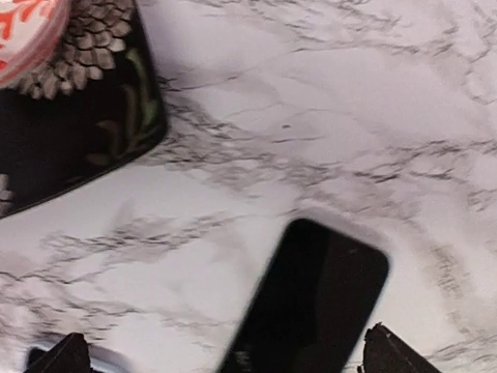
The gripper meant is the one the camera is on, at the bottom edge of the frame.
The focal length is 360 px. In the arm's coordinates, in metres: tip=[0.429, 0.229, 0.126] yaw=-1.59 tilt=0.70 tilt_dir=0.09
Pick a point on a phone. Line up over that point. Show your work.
Phone: pixel (318, 293)
Where the gripper would land: (242, 306)
Offset right in the picture: about 0.044 m
Offset up in the picture: about 0.008 m
Picture right, in the arm's axes = (cos(yaw), sin(yaw)) = (cos(-1.59), sin(-1.59)) = (-0.019, -1.000)
Picture up, in the arm's axes = (-sin(yaw), cos(yaw)) = (1.000, -0.019)
Move = offset right * picture right + offset up * picture up = 0.044 * (-0.019, -1.000) + 0.008 * (1.000, -0.019) = (0.007, -0.044) m
Goal = tip + move = (0.429, 0.229) + (0.007, -0.044) = (0.436, 0.185) m
Distance to move = sqrt(0.007^2 + (-0.044)^2) = 0.045 m
Lined up before moving (within 0.02 m)? 0.045 >= 0.02, so no
